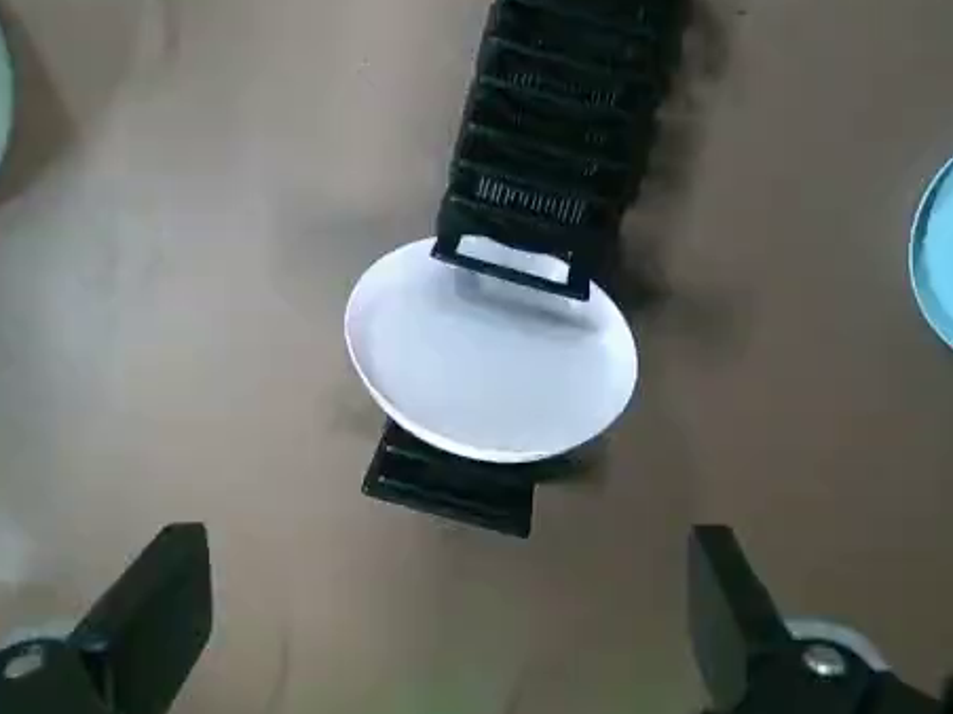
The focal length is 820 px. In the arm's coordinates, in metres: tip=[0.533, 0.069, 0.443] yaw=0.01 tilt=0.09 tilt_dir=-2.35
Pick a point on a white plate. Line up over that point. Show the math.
White plate: at (493, 358)
Spot straight below the gripper: (528, 220)
Offset right in the image ~ -0.022 m
Offset up in the image ~ -0.085 m
Image right, in the arm's axes = (cos(yaw), sin(yaw)) = (cos(0.01), sin(0.01)) = (1.000, 0.010)
Image up, in the arm's axes = (-sin(yaw), cos(yaw)) = (-0.010, 1.000)
Move = offset right * image right + offset up * image up = -0.022 * (1.000, 0.010) + (-0.085) * (-0.010, 1.000) = (-0.021, -0.085) m
Goal = tip + move = (0.533, 0.069) + (-0.021, -0.085) = (0.512, -0.016) m
Length of the move = sqrt((-0.021)**2 + (-0.085)**2) = 0.088 m
Already lined up (within 0.02 m)? 0.088 >= 0.02, so no
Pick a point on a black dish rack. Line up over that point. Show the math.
Black dish rack: at (571, 53)
Spot straight below the gripper: (528, 220)
Offset right in the image ~ 0.028 m
Offset up in the image ~ 0.109 m
Image right, in the arm's axes = (cos(yaw), sin(yaw)) = (cos(0.01), sin(0.01)) = (1.000, 0.010)
Image up, in the arm's axes = (-sin(yaw), cos(yaw)) = (-0.010, 1.000)
Move = offset right * image right + offset up * image up = 0.028 * (1.000, 0.010) + 0.109 * (-0.010, 1.000) = (0.027, 0.109) m
Goal = tip + move = (0.533, 0.069) + (0.027, 0.109) = (0.560, 0.178) m
Length of the move = sqrt(0.027**2 + 0.109**2) = 0.112 m
Already lined up (within 0.02 m)? 0.112 >= 0.02, so no
